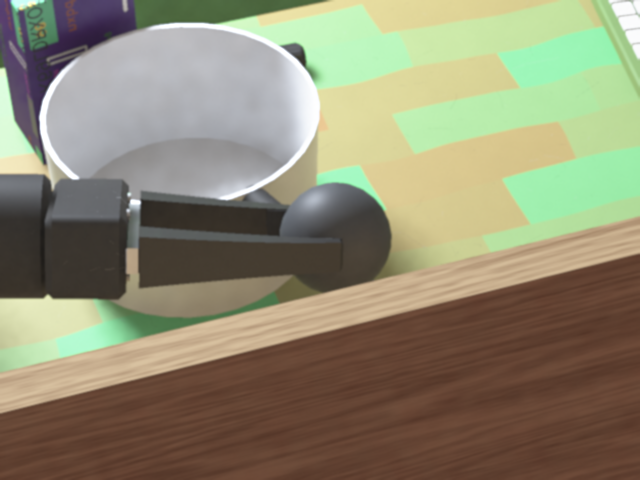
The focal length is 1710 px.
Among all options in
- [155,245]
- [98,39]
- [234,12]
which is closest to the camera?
[155,245]

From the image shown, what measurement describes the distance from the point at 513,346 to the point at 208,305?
1.746ft

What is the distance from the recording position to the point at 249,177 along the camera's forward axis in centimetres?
133.9

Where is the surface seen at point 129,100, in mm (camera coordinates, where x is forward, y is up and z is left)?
(1328, 109, 148)

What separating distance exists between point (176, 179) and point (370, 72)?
0.205 m

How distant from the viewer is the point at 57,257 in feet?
2.642

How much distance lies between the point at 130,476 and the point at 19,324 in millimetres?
551

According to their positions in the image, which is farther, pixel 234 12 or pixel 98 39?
pixel 234 12

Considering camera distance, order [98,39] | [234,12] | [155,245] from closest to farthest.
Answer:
[155,245] < [98,39] < [234,12]

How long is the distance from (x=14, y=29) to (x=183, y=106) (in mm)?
151

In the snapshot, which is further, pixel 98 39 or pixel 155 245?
pixel 98 39

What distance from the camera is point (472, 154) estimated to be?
1.362 meters

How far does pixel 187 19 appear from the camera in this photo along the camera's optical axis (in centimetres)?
188.4

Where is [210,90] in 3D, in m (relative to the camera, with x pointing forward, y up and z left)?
(1.337, 0.117, 0.086)

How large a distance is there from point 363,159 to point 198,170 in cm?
13.1

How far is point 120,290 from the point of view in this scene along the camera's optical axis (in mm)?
813

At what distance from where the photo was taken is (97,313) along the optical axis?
4.082ft

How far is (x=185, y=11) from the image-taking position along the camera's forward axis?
187.6 centimetres

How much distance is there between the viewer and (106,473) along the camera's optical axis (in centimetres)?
70.0

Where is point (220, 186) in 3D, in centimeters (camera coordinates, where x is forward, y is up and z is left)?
(133.2, 4.2, 7.8)

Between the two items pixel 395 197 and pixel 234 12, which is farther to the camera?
pixel 234 12

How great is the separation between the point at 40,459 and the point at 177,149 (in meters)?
0.701

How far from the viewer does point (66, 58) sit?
1297 mm
